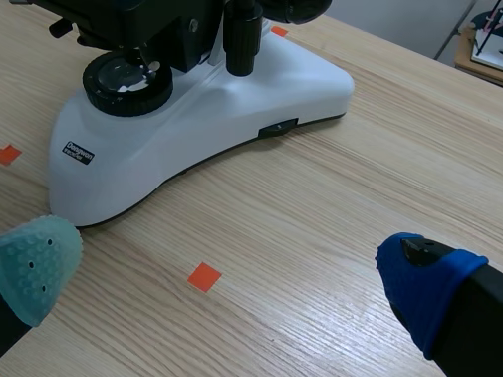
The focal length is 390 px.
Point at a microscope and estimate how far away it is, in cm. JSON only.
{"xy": [196, 80], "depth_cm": 30.7}
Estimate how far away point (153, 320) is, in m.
0.282
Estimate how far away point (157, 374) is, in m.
0.264
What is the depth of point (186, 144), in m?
0.310
